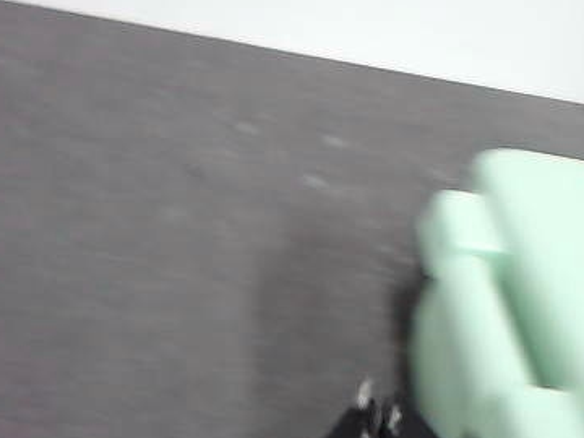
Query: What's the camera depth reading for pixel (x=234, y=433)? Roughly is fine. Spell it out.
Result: eleven inches
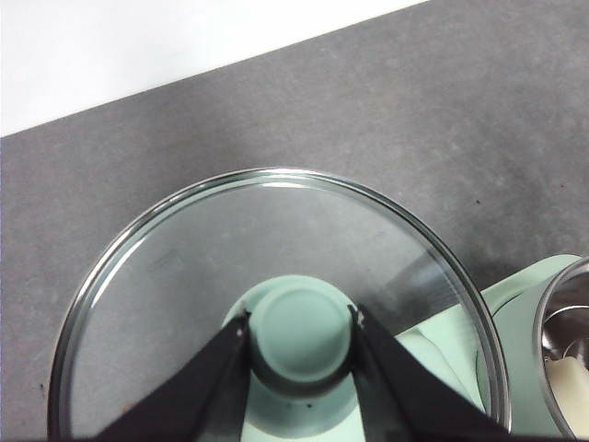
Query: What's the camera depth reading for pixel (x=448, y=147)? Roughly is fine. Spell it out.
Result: nineteen inches
